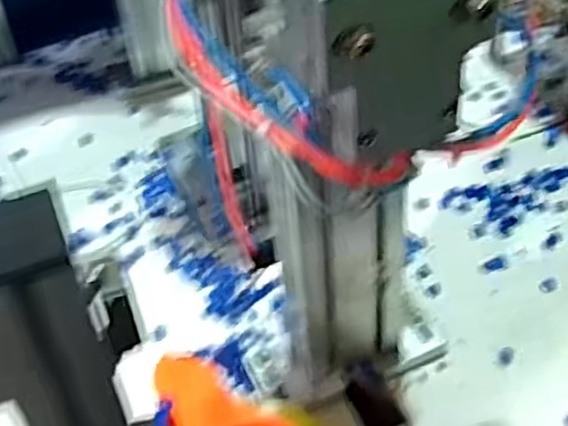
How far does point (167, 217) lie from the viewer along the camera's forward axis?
0.76 meters

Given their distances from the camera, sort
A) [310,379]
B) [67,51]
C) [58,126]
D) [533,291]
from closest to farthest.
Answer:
[310,379]
[533,291]
[58,126]
[67,51]

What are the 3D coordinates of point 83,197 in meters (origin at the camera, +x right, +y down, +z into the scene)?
(-0.205, -0.016, 0.785)

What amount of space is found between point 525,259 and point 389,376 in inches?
6.59

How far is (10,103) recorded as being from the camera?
36.45 inches

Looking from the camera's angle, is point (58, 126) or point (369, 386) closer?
point (369, 386)

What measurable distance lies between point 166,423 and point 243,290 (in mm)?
176

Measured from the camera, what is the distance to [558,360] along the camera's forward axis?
2.046ft

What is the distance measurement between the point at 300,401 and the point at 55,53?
60.7cm

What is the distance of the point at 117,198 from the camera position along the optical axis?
0.78m

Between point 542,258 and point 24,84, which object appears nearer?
point 542,258

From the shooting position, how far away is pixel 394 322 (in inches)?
23.78

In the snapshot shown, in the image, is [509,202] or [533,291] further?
[509,202]

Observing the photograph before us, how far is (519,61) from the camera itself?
34.53 inches

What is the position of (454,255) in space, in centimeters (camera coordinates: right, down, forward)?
(15.1, 3.7, 70.0)

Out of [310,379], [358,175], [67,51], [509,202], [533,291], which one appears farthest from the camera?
[67,51]

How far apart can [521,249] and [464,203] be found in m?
0.07

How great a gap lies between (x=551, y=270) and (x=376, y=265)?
0.21 metres

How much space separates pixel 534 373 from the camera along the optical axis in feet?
2.03

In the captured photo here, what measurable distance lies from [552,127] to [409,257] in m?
0.24

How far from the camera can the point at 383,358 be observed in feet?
2.05

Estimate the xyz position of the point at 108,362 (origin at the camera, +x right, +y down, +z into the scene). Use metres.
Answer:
(-0.071, 0.060, 0.313)

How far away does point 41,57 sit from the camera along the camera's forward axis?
0.98m
